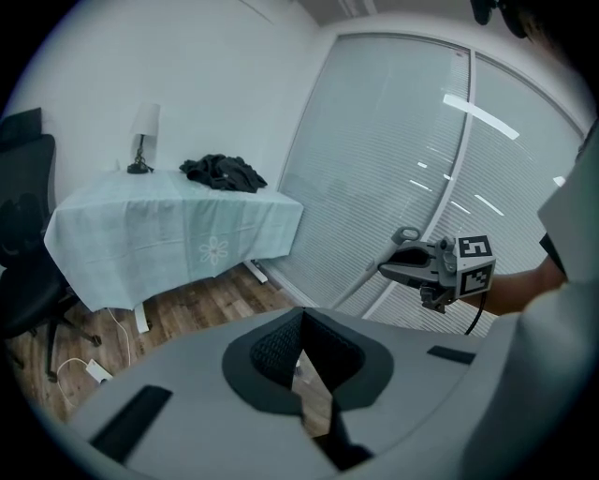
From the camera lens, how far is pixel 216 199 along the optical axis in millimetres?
517

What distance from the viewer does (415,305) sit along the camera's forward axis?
0.694 m

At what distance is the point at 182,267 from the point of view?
516 mm

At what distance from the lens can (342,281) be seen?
97.8cm

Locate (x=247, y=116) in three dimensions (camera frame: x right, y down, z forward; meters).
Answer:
(-0.407, -0.919, 0.845)

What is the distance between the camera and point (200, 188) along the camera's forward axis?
55.3 cm

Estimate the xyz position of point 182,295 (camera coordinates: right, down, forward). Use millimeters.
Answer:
(-839, 415, 793)

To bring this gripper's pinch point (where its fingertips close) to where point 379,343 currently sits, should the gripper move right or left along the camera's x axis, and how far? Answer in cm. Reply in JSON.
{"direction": "right", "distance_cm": 2.7}

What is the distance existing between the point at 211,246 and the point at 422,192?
3.693 feet

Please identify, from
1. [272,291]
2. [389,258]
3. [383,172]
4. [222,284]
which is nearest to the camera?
[389,258]

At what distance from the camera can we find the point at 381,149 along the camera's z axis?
695 mm

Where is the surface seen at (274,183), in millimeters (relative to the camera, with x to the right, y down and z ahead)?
(-224, -461, 1148)

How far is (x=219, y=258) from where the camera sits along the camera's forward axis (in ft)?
2.204

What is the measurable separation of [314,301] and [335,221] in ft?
2.298

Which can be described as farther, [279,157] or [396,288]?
[279,157]

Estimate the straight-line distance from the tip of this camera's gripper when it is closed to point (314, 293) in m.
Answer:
1.108

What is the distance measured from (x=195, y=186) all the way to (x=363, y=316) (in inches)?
51.18

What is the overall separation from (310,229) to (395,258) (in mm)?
828

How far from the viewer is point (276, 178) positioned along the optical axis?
1133 mm

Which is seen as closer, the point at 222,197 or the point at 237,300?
the point at 222,197

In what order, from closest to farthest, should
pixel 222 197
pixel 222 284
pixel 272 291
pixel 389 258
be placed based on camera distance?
1. pixel 389 258
2. pixel 222 197
3. pixel 222 284
4. pixel 272 291

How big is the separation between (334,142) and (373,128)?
0.880 ft

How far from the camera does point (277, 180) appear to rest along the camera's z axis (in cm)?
113.3

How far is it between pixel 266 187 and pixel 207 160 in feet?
1.658

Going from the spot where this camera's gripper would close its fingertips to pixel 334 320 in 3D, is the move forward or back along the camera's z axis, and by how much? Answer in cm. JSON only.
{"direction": "back", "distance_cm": 2.2}

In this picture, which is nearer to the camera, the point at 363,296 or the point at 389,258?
the point at 389,258

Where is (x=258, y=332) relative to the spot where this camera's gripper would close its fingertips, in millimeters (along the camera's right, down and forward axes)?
(-30, -3, -45)
